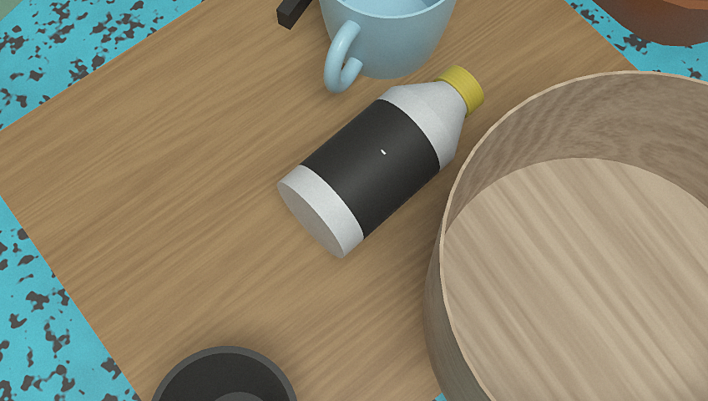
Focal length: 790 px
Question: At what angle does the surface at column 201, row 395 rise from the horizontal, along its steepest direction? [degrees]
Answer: 74°

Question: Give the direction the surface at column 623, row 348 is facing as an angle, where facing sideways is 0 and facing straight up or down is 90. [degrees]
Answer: 90°

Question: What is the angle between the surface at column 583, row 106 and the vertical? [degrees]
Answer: 0°

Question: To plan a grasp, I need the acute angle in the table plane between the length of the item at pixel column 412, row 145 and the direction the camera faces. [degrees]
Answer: 46°

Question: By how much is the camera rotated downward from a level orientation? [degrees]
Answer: 69°

